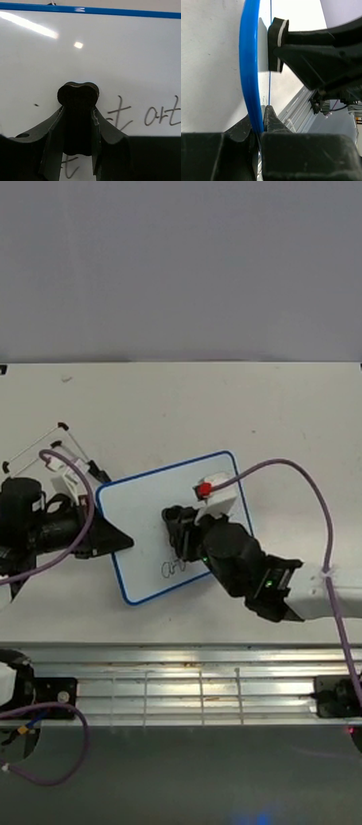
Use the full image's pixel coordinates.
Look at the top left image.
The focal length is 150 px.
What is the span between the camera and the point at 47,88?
6.00 inches

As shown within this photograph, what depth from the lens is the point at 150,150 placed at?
0.106ft

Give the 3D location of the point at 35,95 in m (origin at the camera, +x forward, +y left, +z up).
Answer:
(0.153, 0.058, -0.005)

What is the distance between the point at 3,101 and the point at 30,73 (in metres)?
0.04

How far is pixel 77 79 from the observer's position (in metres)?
0.15

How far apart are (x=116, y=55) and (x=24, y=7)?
10.1cm

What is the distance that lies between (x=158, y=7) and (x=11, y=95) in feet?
1.14

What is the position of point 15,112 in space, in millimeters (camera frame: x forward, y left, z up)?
(150, 79, -23)

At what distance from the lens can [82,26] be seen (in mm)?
147

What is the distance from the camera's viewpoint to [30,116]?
0.16 metres

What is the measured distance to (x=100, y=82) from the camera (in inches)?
6.10

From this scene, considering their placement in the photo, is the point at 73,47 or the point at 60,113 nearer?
the point at 60,113

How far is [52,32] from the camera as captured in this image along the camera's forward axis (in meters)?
0.14

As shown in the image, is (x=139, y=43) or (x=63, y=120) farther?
(x=139, y=43)

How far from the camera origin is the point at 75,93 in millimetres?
133

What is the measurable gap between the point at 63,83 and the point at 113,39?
0.225ft
